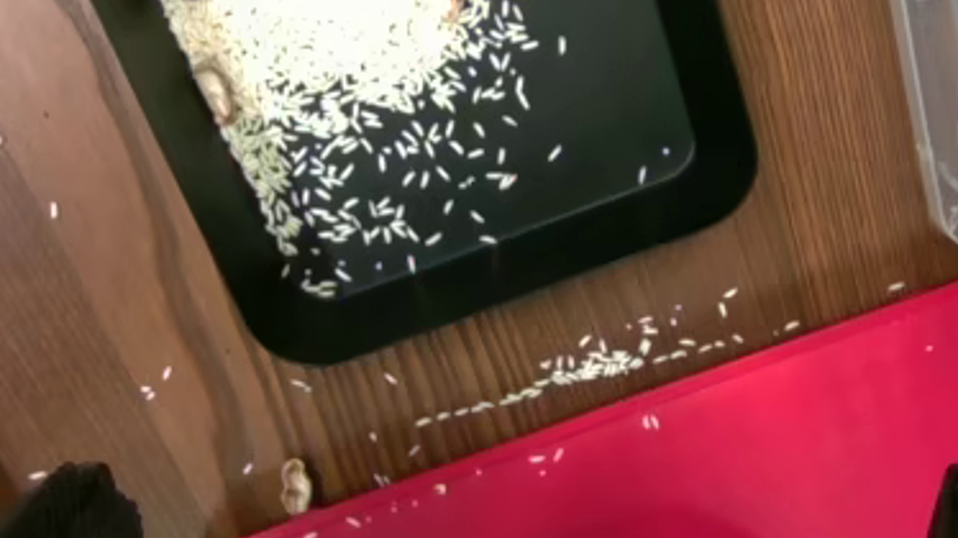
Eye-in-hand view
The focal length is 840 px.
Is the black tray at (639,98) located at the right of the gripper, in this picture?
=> Yep
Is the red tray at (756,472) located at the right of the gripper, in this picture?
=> Yep
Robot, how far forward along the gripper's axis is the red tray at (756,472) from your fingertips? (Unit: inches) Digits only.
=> 8.3
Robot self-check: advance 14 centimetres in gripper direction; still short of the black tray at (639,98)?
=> Yep
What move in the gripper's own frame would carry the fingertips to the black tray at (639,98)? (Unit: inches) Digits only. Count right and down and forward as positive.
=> (1.6, 1.1, 9.3)
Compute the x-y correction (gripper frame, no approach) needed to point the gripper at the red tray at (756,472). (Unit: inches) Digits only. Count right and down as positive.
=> (3.9, 7.6)
